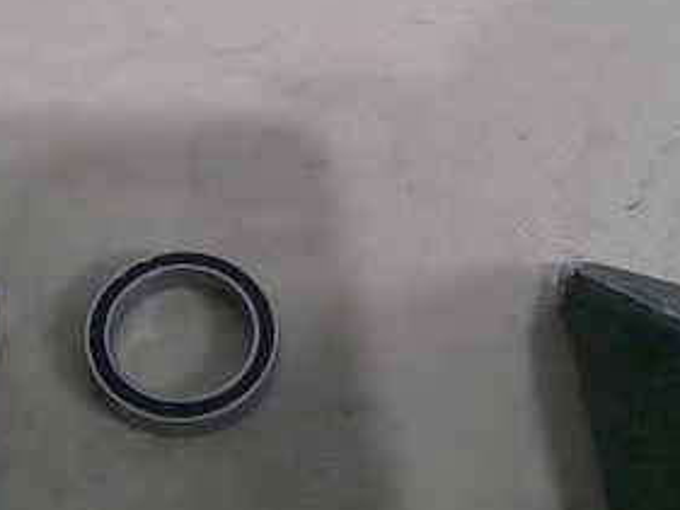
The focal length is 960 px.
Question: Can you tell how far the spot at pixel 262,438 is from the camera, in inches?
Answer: Roughly 3.9 in.

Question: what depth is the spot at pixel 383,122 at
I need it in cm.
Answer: Roughly 12.5 cm.

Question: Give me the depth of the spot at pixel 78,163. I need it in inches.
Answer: Roughly 4.6 in.

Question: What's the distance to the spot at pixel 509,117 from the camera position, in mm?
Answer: Roughly 127 mm.

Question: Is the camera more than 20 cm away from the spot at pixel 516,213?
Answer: No.

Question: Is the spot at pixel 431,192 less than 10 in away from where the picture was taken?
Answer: Yes.

